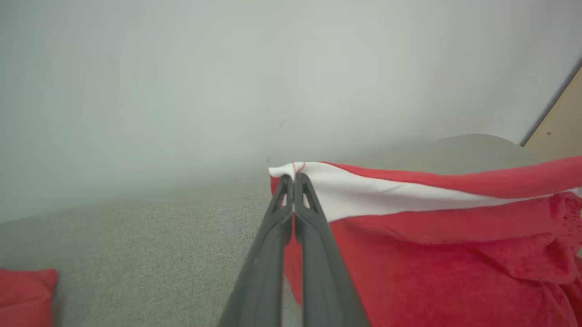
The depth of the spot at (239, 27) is 337mm.
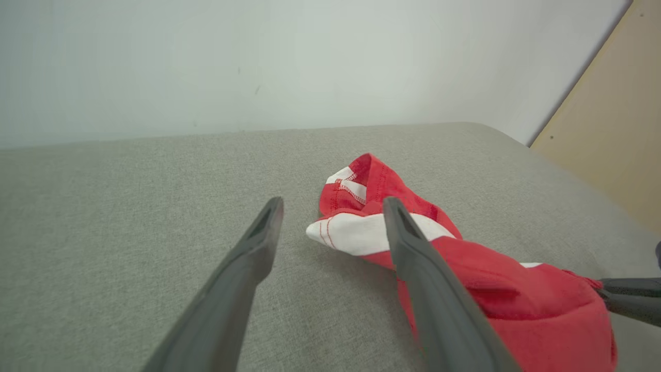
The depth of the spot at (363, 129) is 424mm.
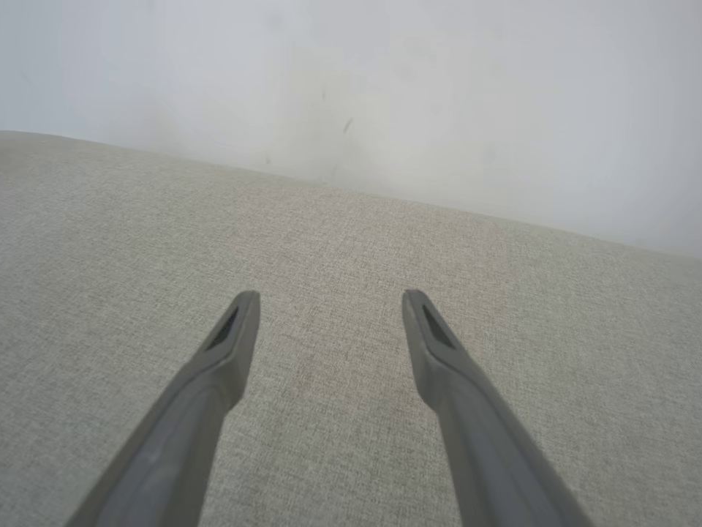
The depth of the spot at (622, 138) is 366mm.
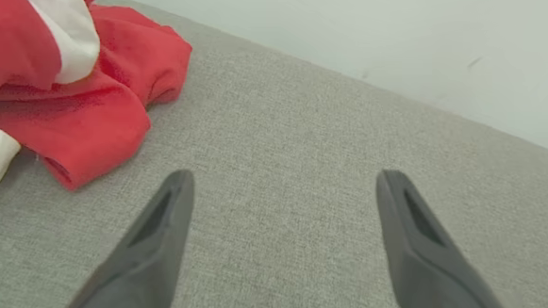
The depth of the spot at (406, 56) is 548mm.
